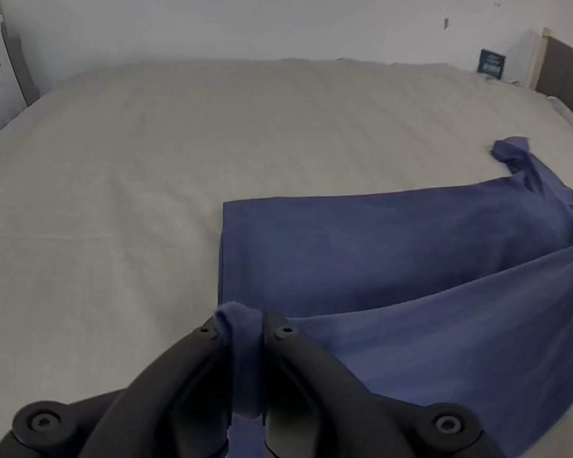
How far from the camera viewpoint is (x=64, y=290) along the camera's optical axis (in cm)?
19.1

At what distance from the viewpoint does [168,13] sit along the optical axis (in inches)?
23.62

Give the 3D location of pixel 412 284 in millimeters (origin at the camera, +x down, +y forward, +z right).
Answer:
(51, 226, 113)

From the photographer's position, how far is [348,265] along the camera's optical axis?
23.6 centimetres

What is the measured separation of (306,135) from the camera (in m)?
0.377

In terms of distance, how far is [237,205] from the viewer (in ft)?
0.896

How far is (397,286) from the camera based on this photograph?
22.4 cm

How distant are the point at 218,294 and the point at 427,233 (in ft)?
0.702

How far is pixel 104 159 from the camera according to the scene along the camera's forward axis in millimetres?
316

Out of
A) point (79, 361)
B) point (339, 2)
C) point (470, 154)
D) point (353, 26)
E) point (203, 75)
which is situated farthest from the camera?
point (353, 26)

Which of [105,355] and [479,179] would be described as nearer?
[105,355]

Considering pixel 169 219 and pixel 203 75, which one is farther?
pixel 203 75

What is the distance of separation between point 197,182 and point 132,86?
446 millimetres

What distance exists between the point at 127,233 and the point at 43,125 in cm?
45.2

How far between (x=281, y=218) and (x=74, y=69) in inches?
39.46

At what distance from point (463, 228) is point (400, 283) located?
0.390 ft

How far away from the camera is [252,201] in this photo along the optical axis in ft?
0.915

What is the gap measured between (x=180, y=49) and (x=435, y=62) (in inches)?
37.31

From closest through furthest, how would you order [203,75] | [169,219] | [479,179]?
[169,219] → [479,179] → [203,75]

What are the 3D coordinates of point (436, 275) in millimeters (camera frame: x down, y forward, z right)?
(46, 232, 141)

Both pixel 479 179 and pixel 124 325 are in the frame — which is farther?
pixel 479 179

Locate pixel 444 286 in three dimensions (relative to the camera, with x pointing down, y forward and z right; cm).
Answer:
(5.5, 22.5, 14.7)

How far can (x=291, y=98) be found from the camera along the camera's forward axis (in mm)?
470
